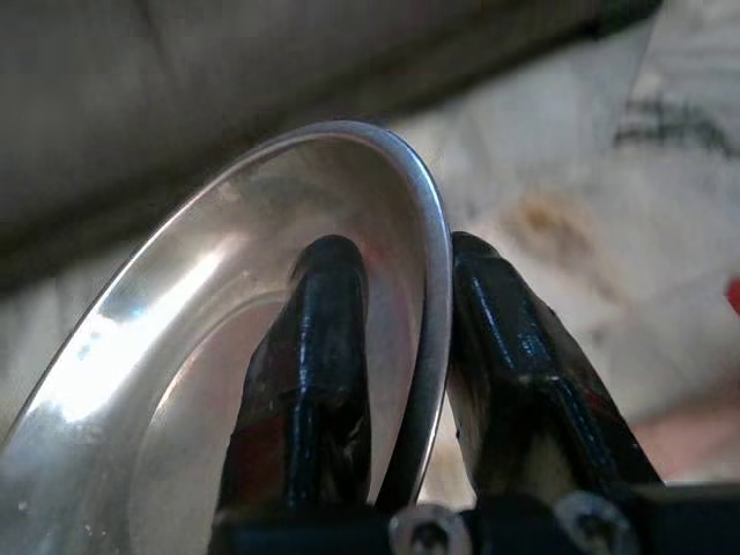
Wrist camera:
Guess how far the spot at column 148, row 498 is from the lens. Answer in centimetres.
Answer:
15.9 cm
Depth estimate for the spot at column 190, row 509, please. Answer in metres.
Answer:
0.146 m
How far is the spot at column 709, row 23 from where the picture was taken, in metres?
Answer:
0.835 m
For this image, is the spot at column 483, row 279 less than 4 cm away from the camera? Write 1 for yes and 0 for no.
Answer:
0
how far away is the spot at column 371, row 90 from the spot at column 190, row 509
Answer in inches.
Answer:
36.6 in
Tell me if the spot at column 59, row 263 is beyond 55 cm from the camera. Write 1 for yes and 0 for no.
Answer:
1
